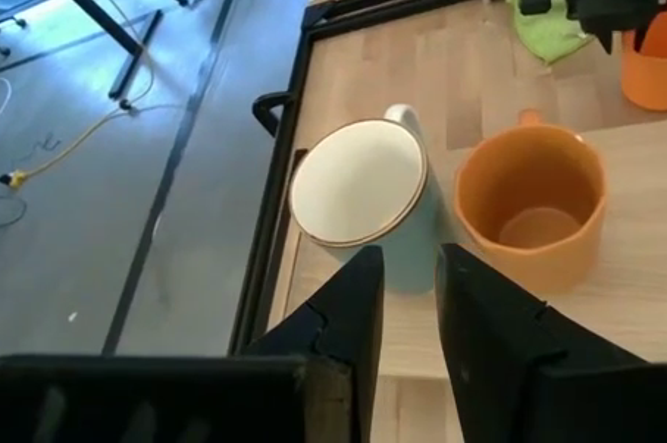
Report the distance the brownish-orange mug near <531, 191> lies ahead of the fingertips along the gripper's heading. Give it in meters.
About 0.221 m.

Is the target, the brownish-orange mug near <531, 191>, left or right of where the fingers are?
Right.

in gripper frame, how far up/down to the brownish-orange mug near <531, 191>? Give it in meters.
Down by 0.066 m.

